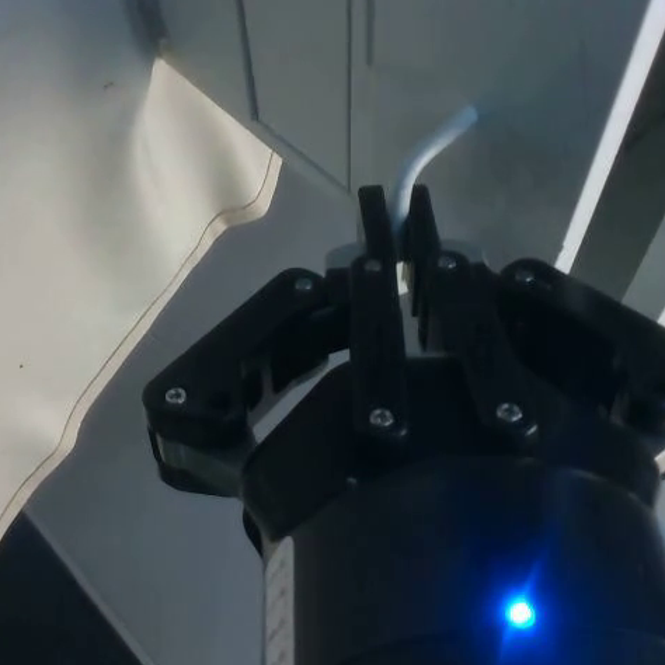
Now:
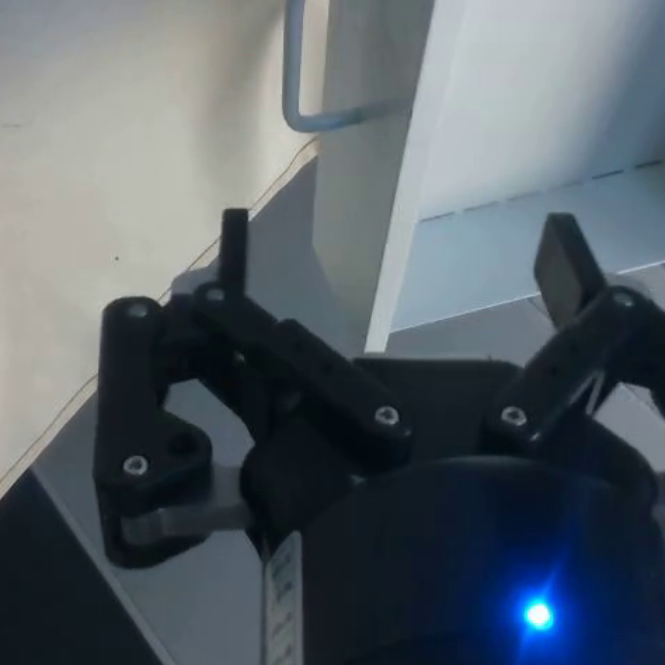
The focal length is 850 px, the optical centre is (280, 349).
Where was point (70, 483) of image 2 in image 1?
[78, 537]
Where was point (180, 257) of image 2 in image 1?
[96, 350]
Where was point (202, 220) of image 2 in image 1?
[112, 313]
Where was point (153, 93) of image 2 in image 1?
[14, 211]
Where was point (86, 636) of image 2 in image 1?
out of view
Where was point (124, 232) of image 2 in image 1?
[22, 342]
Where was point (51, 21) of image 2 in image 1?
out of view
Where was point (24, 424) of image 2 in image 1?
out of view
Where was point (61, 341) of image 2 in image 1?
out of view
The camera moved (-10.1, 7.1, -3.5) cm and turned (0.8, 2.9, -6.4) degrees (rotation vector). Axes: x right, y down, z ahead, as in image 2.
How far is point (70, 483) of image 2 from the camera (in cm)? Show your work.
In image 1: (78, 537)
Lens distortion: small
With the camera's turn undone = (78, 537) rotated by (-0.8, -2.9, 6.4) degrees = (11, 526)
Parallax in x = 11 - 70 = -59 px
Pixels from centre = 11 - 280 = -269 px
Depth = (focal length * move right - pixels from centre * move ahead) / parallax = (850 * (-10.1) - (-269) * (-3.5)) / (-59) = (-8585 - 941.5) / (-59) = -9526.5 / (-59) = 161.5 cm
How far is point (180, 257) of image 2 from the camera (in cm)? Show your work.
In image 1: (96, 350)
Lens distortion: small
With the camera's turn undone = (96, 350) rotated by (-0.8, -2.9, 6.4) degrees = (51, 339)
Parallax in x = 51 - 180 = -129 px
Pixels from centre = 51 - 280 = -229 px
Depth = (focal length * move right - pixels from centre * move ahead) / parallax = (850 * (-10.1) - (-229) * (-3.5)) / (-129) = (-8585 - 801.5) / (-129) = -9386.5 / (-129) = 72.8 cm
